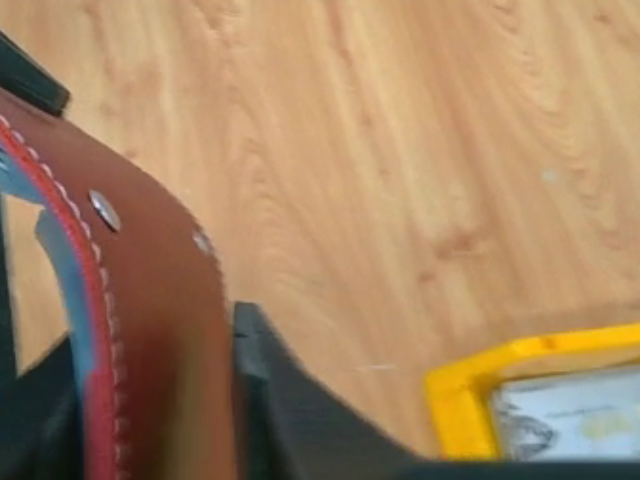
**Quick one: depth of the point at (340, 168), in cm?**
The point at (340, 168) sits about 54.7 centimetres away.

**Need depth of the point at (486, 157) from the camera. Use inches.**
About 22.0 inches from the camera.

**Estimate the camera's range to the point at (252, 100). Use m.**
Around 0.559 metres.

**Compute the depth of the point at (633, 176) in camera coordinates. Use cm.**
The depth is 56.5 centimetres.

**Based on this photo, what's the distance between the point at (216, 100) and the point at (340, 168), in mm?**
97 millimetres

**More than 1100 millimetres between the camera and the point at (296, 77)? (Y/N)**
N

